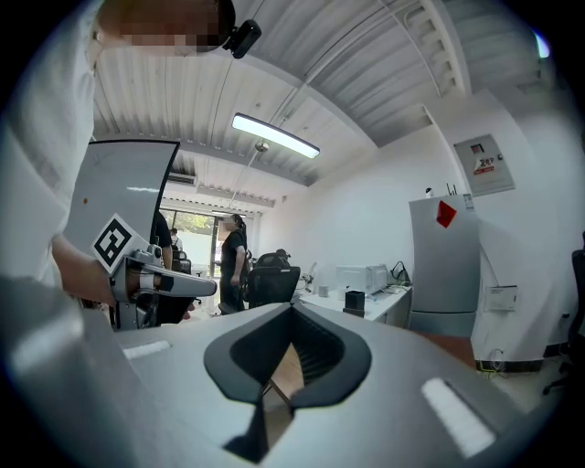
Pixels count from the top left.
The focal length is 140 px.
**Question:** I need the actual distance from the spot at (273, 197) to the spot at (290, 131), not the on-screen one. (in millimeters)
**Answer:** 2455

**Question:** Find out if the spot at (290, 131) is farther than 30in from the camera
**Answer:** Yep.

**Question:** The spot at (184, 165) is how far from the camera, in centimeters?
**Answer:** 237.9

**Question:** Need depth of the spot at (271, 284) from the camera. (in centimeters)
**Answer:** 98.8

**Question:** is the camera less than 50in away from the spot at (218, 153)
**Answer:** Nope.

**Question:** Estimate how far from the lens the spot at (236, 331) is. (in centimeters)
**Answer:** 6.4

